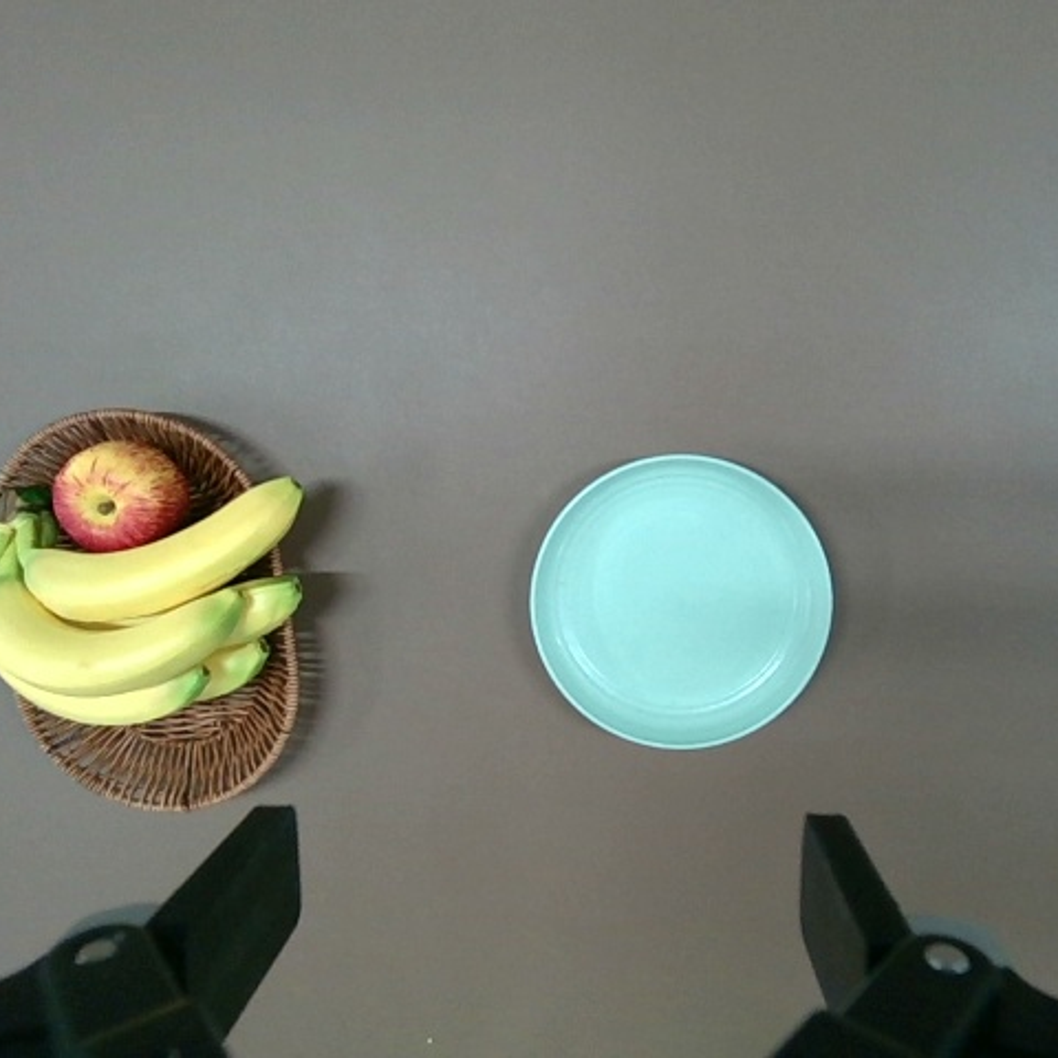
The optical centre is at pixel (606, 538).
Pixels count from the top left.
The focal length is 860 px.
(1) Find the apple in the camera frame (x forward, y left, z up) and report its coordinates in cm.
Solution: (52.3, 30.1, 2.7)
